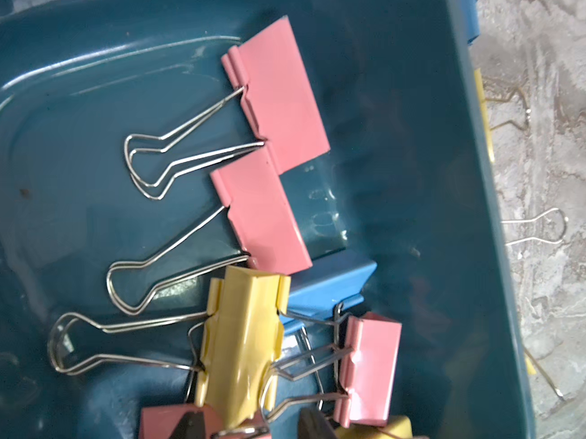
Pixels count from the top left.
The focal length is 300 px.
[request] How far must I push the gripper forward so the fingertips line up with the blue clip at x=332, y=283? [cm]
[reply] about 5.3 centimetres
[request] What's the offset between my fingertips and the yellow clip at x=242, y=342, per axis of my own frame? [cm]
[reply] left 0.3 centimetres, then up 1.1 centimetres, then forward 2.0 centimetres
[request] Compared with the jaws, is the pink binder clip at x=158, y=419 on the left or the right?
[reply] left
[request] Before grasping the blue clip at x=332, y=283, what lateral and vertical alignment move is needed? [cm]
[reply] right 3.6 centimetres, then up 1.4 centimetres
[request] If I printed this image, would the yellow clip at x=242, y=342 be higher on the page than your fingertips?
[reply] yes
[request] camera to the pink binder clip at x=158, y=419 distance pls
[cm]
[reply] about 11.6 centimetres
